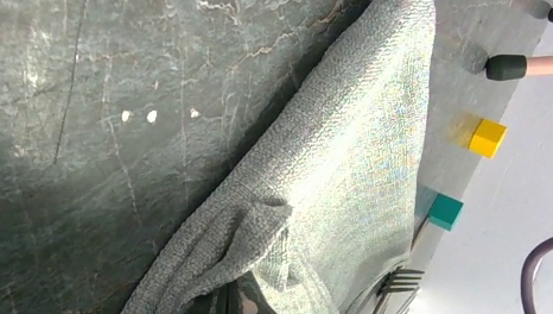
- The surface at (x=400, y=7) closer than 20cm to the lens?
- yes
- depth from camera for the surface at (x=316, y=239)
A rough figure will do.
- approx. 20cm
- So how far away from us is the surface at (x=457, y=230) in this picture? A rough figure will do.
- approx. 79cm
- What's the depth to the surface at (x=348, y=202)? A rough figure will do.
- approx. 21cm
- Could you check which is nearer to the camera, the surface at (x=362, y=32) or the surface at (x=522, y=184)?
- the surface at (x=362, y=32)
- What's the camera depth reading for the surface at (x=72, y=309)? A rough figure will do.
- approx. 10cm
